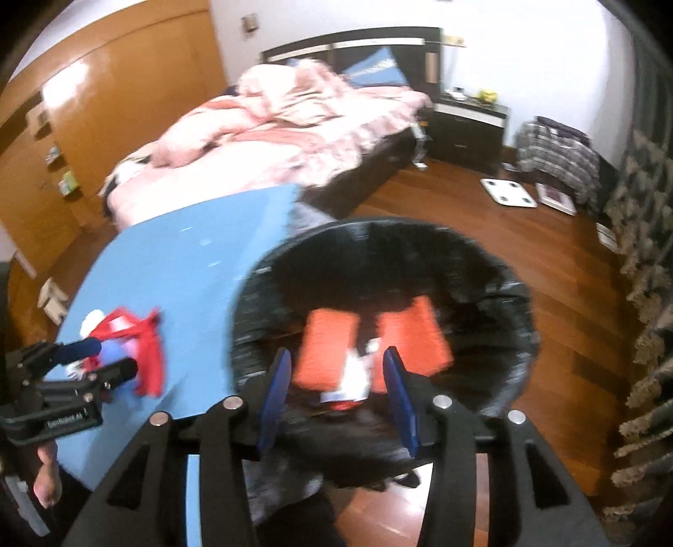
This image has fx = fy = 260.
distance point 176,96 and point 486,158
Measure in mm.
3379 millimetres

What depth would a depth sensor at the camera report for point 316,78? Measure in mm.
859 millimetres

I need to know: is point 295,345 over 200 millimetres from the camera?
Yes

